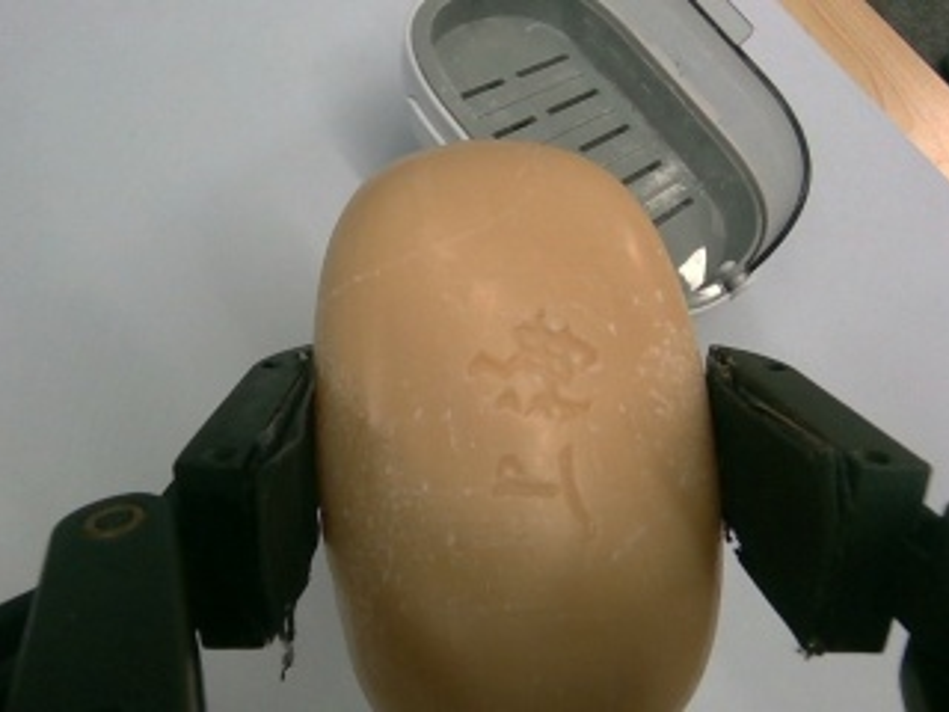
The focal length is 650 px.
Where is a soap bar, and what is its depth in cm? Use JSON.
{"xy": [517, 467], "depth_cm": 7.4}
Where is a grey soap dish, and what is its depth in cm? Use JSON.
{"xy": [621, 81], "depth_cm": 21.8}
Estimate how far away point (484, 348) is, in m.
0.078
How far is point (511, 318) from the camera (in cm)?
7.9
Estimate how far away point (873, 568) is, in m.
0.070
